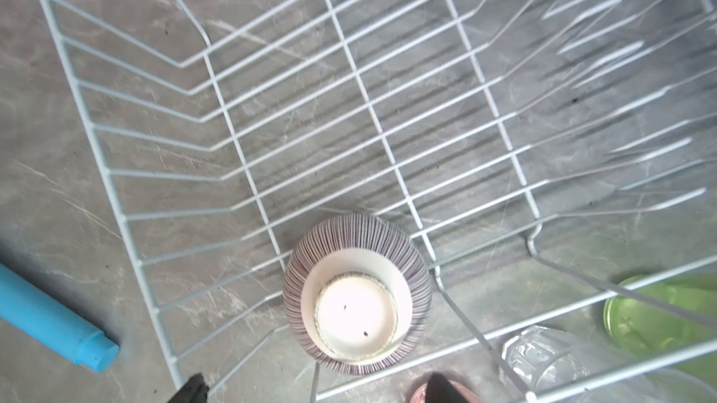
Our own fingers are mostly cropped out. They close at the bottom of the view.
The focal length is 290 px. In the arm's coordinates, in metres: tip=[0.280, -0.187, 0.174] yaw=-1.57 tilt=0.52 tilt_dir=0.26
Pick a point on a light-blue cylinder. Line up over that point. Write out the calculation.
Light-blue cylinder: pixel (17, 302)
Where the gripper would land: (334, 321)
Error right in the image ≈ -0.298 m
Error up in the image ≈ -0.007 m (as if seen from straight overhead; perspective puts the point's pixel above the landing spot)
Image right, in the arm's axes = (cos(yaw), sin(yaw)) = (cos(-1.57), sin(-1.57)) = (0.001, -1.000)
Image up, in the arm's axes = (-sin(yaw), cos(yaw)) = (1.000, 0.001)
Move = error right × image right + error up × image up = -0.298 × (0.001, -1.000) + (-0.007) × (1.000, 0.001) = (-0.007, 0.298) m
Goal = tip + move = (0.280, -0.187) + (-0.007, 0.298) = (0.273, 0.111) m
Length of the move = √((-0.007)² + 0.298²) = 0.298 m
Lined up to begin with (within 0.02 m)? 0.298 ≥ 0.02, so no
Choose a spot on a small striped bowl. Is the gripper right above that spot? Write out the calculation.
Small striped bowl: pixel (357, 280)
Where the gripper would land: (334, 321)
Error right in the image ≈ 0.015 m
Error up in the image ≈ 0.023 m
Image right, in the arm's axes = (cos(yaw), sin(yaw)) = (cos(-1.57), sin(-1.57)) = (0.001, -1.000)
Image up, in the arm's axes = (-sin(yaw), cos(yaw)) = (1.000, 0.001)
Move = error right × image right + error up × image up = 0.015 × (0.001, -1.000) + 0.023 × (1.000, 0.001) = (0.023, -0.015) m
Goal = tip + move = (0.280, -0.187) + (0.023, -0.015) = (0.303, -0.202) m
Length of the move = √(0.023² + (-0.015)²) = 0.027 m
Lined up (within 0.02 m)? 0.027 ≥ 0.02, so no
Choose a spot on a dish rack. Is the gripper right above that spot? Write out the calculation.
Dish rack: pixel (550, 44)
Where the gripper would land: (334, 321)
Error right in the image ≈ 0.169 m
Error up in the image ≈ 0.189 m
Image right, in the arm's axes = (cos(yaw), sin(yaw)) = (cos(-1.57), sin(-1.57)) = (0.001, -1.000)
Image up, in the arm's axes = (-sin(yaw), cos(yaw)) = (1.000, 0.001)
Move = error right × image right + error up × image up = 0.169 × (0.001, -1.000) + 0.189 × (1.000, 0.001) = (0.189, -0.169) m
Goal = tip + move = (0.280, -0.187) + (0.189, -0.169) = (0.469, -0.356) m
Length of the move = √(0.189² + (-0.169)²) = 0.254 m
Lined up (within 0.02 m)? 0.254 ≥ 0.02, so no
